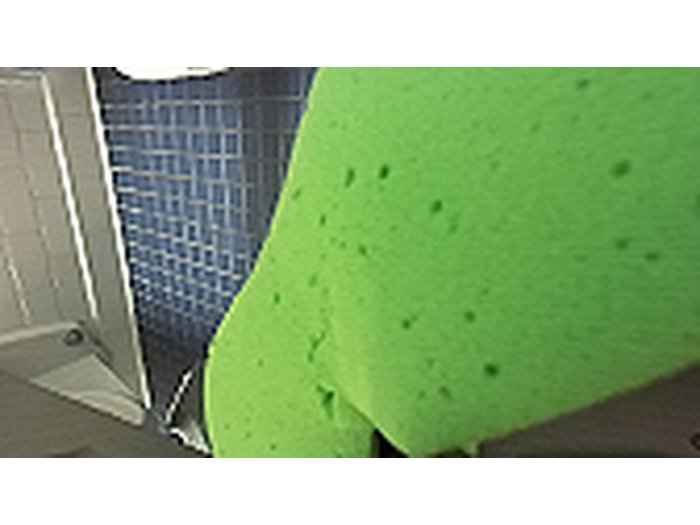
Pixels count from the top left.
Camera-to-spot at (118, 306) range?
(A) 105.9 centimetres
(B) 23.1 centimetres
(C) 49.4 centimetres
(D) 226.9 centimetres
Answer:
(A) 105.9 centimetres
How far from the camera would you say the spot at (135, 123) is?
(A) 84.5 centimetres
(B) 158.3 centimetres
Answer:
(A) 84.5 centimetres
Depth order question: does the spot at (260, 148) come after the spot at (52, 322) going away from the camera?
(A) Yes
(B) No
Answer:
(B) No
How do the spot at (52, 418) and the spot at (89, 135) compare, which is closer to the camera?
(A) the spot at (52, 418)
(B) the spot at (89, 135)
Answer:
(A) the spot at (52, 418)
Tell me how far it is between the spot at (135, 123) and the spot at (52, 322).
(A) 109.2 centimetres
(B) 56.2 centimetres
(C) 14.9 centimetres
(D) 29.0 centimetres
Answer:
(B) 56.2 centimetres
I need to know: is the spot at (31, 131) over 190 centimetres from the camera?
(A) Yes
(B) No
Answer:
(B) No
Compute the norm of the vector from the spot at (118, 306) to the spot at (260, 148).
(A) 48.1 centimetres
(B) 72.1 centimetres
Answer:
(B) 72.1 centimetres
